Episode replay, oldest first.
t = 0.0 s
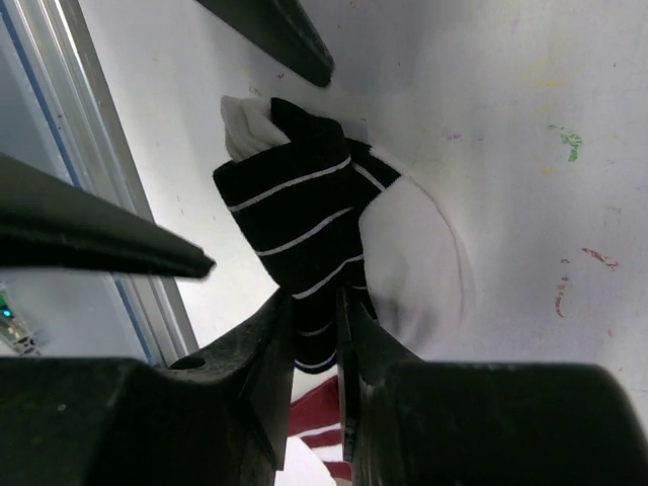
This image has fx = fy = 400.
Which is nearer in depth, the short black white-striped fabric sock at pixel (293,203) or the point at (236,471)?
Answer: point at (236,471)
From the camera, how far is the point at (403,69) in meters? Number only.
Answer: 0.114
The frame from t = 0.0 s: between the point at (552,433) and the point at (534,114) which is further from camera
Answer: point at (534,114)
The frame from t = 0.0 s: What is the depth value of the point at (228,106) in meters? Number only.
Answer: 0.123
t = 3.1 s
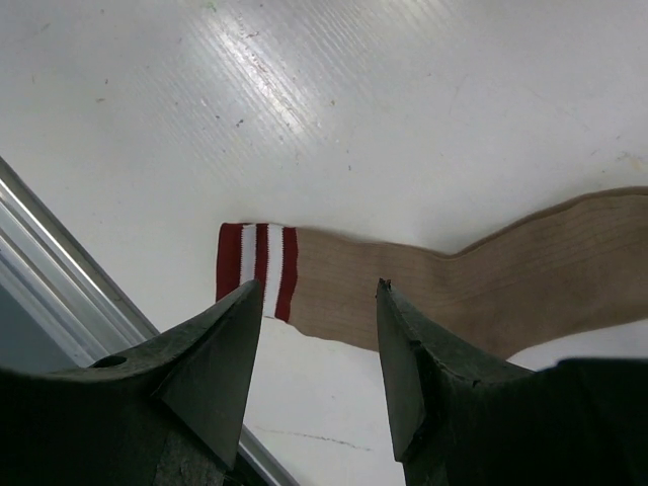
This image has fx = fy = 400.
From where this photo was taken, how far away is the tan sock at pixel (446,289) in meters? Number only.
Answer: 0.248
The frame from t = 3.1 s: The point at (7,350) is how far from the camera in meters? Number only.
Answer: 0.398
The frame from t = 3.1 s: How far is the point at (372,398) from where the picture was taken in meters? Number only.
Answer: 0.299
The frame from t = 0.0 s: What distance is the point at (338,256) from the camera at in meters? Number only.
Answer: 0.126
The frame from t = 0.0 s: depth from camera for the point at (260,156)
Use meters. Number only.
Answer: 0.112
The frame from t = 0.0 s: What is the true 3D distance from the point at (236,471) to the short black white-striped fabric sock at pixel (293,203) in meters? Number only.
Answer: 0.069
